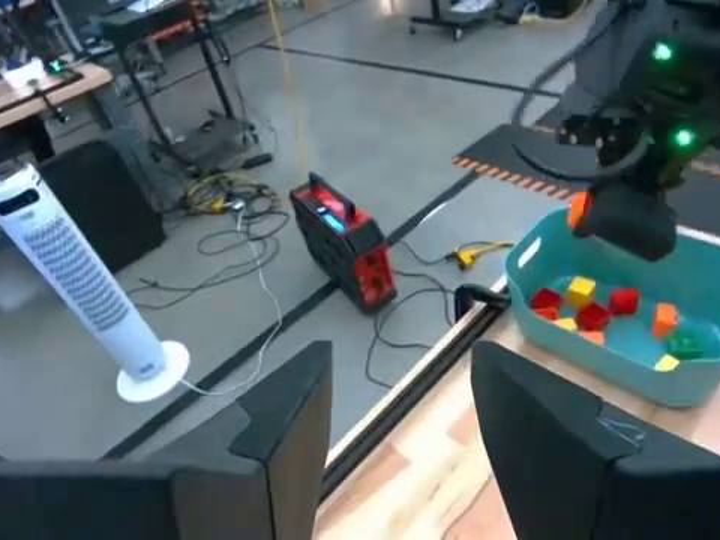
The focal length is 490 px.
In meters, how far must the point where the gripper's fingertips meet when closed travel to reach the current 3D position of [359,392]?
1.628

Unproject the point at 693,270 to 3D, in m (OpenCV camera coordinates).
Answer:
(0.426, 0.001, 0.615)

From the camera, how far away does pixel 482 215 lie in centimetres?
229.7

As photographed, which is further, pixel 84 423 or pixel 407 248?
pixel 407 248

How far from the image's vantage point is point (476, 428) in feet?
1.963

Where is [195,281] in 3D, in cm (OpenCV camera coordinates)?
(-80.3, 5.6, 237.5)

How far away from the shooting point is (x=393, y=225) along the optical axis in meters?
2.384

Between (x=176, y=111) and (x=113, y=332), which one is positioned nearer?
(x=113, y=332)

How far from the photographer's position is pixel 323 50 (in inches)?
186.64

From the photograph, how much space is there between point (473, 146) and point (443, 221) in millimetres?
717

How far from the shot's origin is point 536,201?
2.278 m

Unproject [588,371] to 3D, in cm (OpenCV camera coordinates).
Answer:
(29.5, 13.1, 62.2)

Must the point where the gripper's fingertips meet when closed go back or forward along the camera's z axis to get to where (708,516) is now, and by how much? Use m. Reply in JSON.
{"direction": "back", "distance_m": 0.067}

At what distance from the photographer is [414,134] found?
10.045ft

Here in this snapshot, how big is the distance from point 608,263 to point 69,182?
7.660 ft

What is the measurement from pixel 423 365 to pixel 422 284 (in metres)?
1.362

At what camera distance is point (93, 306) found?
160.7cm

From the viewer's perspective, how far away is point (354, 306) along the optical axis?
78.87 inches

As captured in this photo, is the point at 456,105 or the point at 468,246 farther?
the point at 456,105

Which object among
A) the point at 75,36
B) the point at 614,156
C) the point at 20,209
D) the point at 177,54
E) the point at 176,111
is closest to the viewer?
the point at 614,156

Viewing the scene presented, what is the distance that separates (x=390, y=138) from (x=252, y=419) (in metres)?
3.131

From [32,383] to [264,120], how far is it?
2402 millimetres

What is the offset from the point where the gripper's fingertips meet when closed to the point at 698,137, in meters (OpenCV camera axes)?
(0.232, -0.115, 0.236)

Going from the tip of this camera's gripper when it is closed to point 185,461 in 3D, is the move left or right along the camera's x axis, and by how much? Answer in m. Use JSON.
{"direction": "left", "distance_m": 0.031}

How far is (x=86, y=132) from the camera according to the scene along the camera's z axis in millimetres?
3032

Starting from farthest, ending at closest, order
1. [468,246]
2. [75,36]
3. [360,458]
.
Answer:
[75,36] > [468,246] > [360,458]

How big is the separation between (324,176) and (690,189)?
184.2cm
